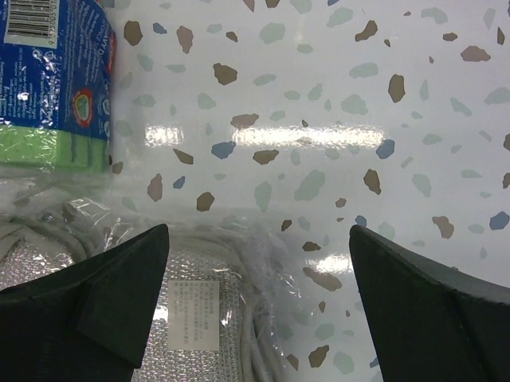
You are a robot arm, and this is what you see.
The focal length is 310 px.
Prompt: If the end effector travels 1.6 inches straight along where it's pointed, does it stop short of the green-and-blue sponge pack? (yes/no)
Response: yes

Prompt: Could you work out how far sideways the hand must move to line up with the green-and-blue sponge pack? Roughly is fine.
Response: left: 5 inches

